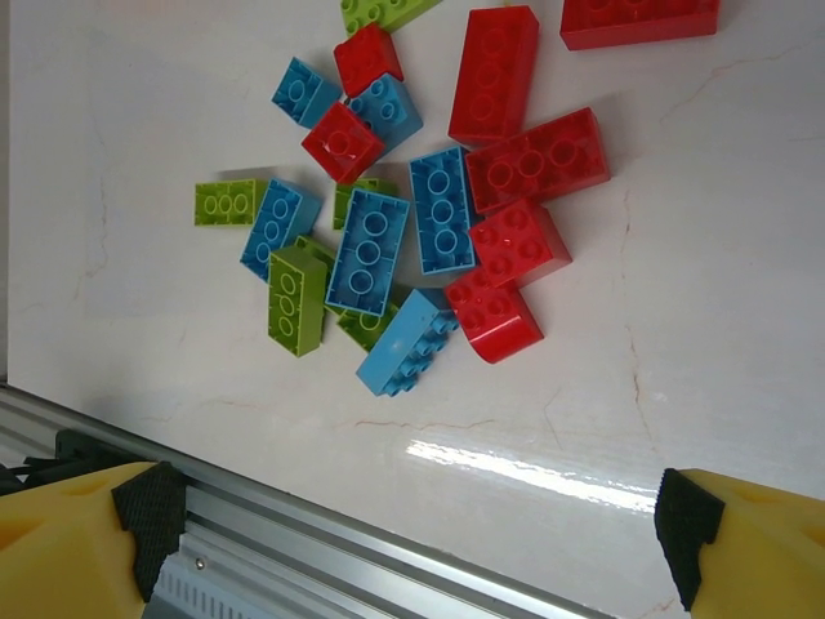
the blue brick at (377, 218) length: 2.5 inches
object width the blue brick at (377, 218): 1.2 inches
nearer the camera, the translucent lime brick at (230, 203) or the blue brick at (377, 218): The blue brick
